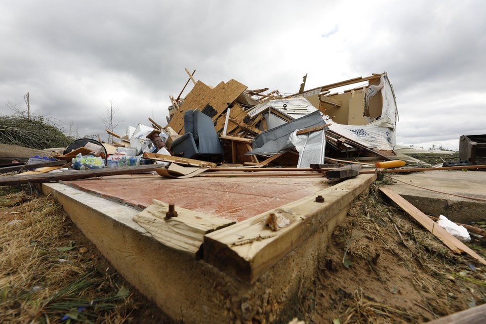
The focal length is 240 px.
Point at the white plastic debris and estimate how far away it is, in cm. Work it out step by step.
Pixel: (454, 229)
Endpoints: (439, 218), (470, 240)
Size in pixels = sqrt((470 - 439)^2 + (240 - 218)^2) = 38 px
True size ≈ 21.8 cm
Depth = focal length * true size / size in pixels = 240 * 21.8 / 38 = 137.7 cm
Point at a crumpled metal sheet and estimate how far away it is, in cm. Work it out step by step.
Pixel: (283, 135)
Endpoints: (247, 154), (321, 115)
Size in pixels = sqrt((321 - 247)^2 + (154 - 115)^2) = 84 px
True size ≈ 136.4 cm
Depth = focal length * true size / size in pixels = 240 * 136.4 / 84 = 389.7 cm
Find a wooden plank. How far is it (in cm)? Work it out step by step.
Pixel: (270, 245)
Endpoints: (212, 264), (374, 178)
Size in pixels = sqrt((374 - 212)^2 + (264 - 178)^2) = 183 px
True size ≈ 60.8 cm
Depth = focal length * true size / size in pixels = 240 * 60.8 / 183 = 79.7 cm
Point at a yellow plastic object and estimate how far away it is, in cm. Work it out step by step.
Pixel: (389, 164)
Endpoints: (374, 166), (405, 162)
Size in pixels = sqrt((405 - 374)^2 + (166 - 162)^2) = 31 px
True size ≈ 24.8 cm
Depth = focal length * true size / size in pixels = 240 * 24.8 / 31 = 192.0 cm
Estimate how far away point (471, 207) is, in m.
1.479
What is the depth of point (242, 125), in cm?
460.1
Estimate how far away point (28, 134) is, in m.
5.668
